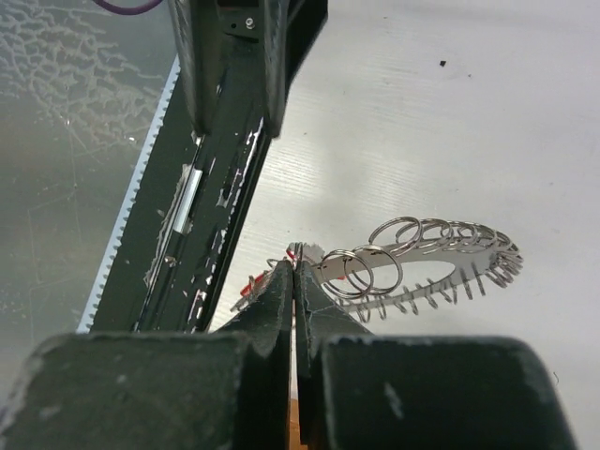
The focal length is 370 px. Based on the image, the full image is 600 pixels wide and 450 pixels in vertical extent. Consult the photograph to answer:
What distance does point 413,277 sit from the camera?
13.23 inches

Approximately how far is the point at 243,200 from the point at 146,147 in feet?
0.428

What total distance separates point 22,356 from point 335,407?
487mm

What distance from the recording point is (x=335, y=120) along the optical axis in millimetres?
375

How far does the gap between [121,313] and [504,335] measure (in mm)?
369

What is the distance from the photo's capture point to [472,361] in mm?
33

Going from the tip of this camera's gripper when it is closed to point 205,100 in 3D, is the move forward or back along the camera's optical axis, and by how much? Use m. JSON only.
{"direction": "back", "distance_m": 0.019}

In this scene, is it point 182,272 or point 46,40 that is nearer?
point 182,272

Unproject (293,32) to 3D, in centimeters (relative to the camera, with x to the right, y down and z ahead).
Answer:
(-0.3, -8.2, 15.5)

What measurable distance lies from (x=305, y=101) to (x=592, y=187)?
0.915 feet

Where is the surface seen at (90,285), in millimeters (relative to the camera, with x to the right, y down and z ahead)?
(-226, 64, 391)

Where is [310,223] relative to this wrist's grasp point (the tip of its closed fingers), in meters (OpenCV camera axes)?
(0.012, -0.019, 0.213)

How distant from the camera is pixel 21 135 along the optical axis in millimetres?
439

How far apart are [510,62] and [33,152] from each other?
533 mm

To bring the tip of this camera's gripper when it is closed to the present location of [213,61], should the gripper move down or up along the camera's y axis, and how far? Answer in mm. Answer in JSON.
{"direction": "up", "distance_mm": 81}

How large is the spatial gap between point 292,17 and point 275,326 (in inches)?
5.19

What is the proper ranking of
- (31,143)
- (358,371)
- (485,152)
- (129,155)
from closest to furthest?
(358,371)
(485,152)
(129,155)
(31,143)

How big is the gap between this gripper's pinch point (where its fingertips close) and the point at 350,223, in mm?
213

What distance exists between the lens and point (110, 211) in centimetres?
40.1

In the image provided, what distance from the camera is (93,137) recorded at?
42.0 cm

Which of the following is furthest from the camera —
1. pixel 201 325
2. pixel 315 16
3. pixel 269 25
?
pixel 201 325

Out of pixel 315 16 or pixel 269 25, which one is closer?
pixel 269 25

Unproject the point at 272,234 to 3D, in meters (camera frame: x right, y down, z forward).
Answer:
(-0.028, 0.009, 0.368)

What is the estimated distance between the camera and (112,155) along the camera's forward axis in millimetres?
412

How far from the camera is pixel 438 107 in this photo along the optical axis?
0.357m

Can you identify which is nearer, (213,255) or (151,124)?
(213,255)

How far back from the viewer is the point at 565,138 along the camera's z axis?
33.1 cm
